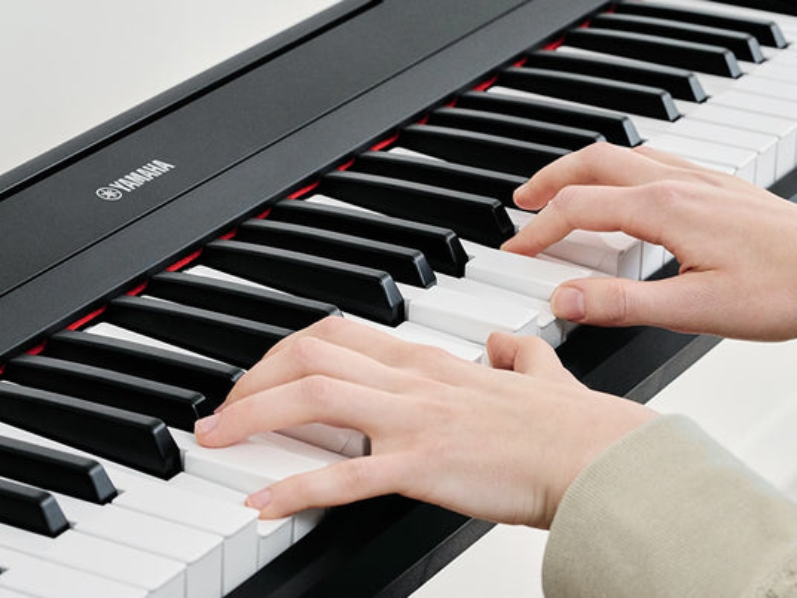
From where the picture was taken, the surface at (110,226) is about 104.8 cm away.
Measured from the camera, the white piano key seen at (244,463) is 91.0 cm away.
Measured in 3D, the distance from the white piano key seen at (244,463) to the black piano key seen at (313,278) is 14.0 cm.
Looking through the camera, the black piano key seen at (313,278) is about 103.1 cm away.
